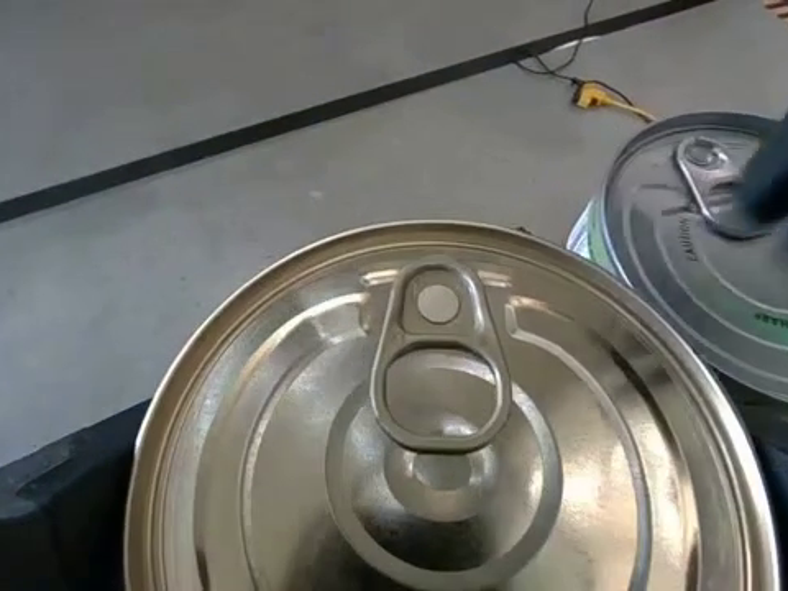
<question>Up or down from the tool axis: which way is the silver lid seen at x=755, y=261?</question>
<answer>up</answer>
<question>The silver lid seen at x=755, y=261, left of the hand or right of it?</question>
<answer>right</answer>
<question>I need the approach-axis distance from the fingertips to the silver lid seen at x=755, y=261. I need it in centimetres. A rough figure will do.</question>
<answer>3</answer>
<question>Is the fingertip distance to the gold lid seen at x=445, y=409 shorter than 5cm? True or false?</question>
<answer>True</answer>
